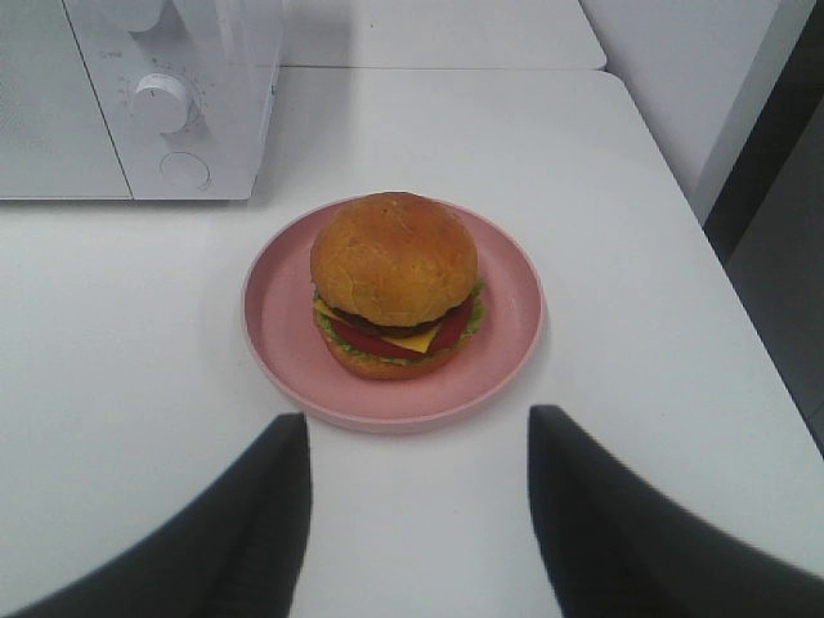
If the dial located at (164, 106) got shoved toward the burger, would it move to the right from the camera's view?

yes

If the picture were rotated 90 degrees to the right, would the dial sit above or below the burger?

above

